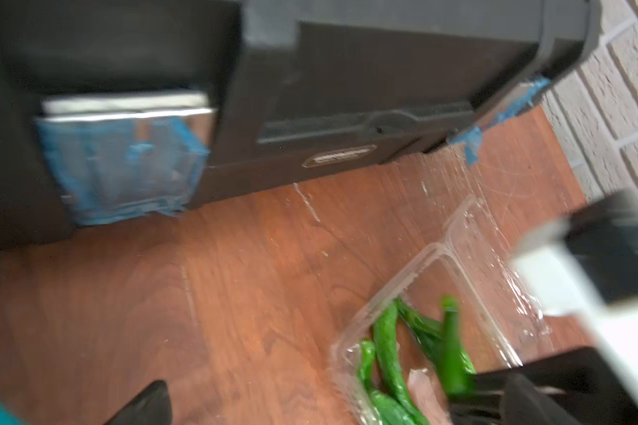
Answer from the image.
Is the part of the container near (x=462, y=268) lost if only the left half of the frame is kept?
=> Yes
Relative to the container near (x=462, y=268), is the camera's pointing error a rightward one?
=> No
